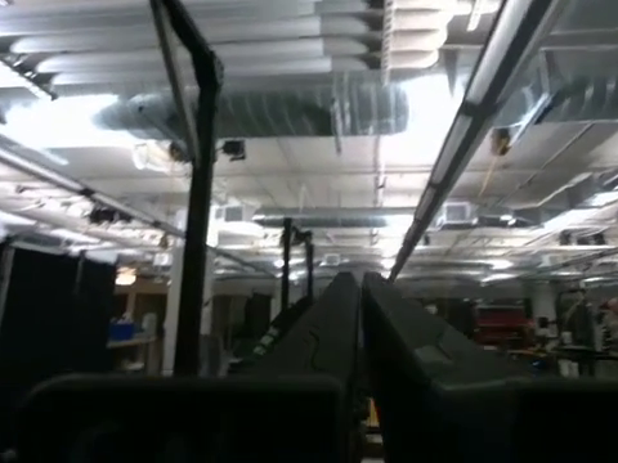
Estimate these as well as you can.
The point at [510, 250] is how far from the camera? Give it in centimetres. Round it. 497 centimetres.
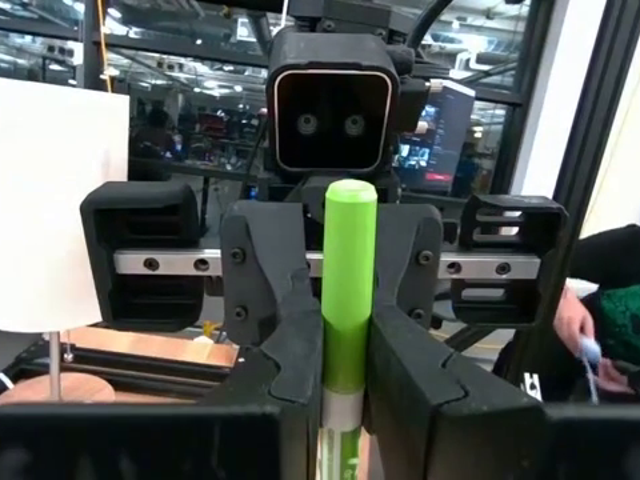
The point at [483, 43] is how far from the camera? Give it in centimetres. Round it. 319 centimetres.
